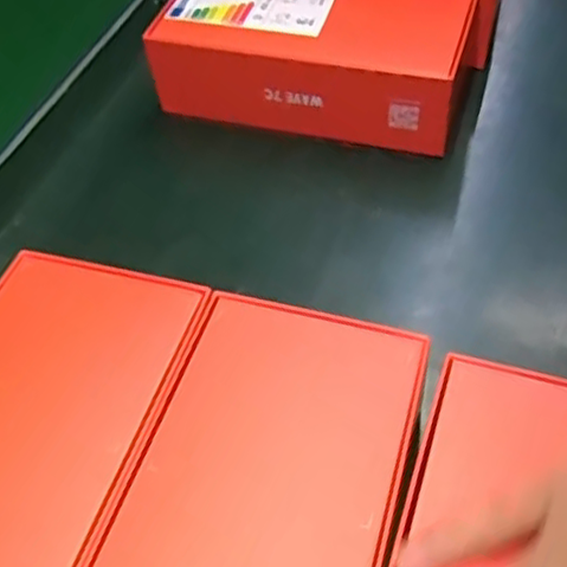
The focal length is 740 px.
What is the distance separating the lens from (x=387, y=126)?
1.378 ft

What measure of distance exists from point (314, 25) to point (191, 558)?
0.292m

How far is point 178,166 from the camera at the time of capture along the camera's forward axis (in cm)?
44.5

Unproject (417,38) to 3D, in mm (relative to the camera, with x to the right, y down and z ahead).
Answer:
(74, -136, 406)

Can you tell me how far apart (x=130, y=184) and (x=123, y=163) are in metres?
0.018

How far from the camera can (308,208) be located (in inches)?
16.21

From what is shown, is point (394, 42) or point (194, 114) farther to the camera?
point (194, 114)

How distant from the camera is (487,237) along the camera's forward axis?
1.342 feet

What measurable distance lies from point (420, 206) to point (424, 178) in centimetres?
2.1

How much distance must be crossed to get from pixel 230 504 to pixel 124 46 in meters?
0.339

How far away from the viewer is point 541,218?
41.0cm

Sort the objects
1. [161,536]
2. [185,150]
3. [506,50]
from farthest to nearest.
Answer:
[506,50]
[185,150]
[161,536]

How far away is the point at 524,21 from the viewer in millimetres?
522

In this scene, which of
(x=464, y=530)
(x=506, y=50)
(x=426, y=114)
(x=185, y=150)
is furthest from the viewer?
(x=506, y=50)

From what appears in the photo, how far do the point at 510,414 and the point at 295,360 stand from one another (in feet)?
0.274

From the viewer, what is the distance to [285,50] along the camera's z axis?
41.3cm

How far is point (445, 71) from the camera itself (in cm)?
38.5

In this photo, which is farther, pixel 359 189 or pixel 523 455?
pixel 359 189

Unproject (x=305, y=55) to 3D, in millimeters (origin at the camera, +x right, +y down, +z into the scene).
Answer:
(13, -128, 410)

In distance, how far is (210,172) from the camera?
0.440 meters

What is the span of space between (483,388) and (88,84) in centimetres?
33.9

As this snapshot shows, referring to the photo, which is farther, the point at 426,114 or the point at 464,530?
the point at 426,114

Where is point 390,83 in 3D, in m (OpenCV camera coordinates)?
(0.058, -0.109, 0.399)
